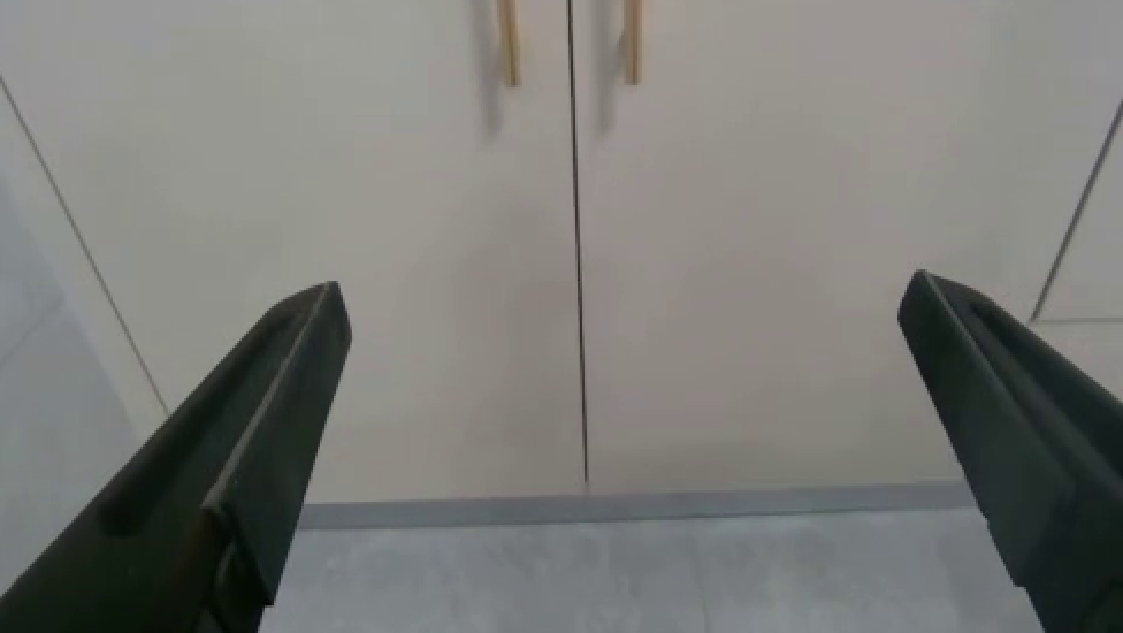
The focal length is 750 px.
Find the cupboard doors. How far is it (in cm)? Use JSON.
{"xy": [760, 192], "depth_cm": 58.9}
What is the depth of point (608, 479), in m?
0.804
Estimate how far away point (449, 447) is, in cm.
76.5
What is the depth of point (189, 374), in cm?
69.7
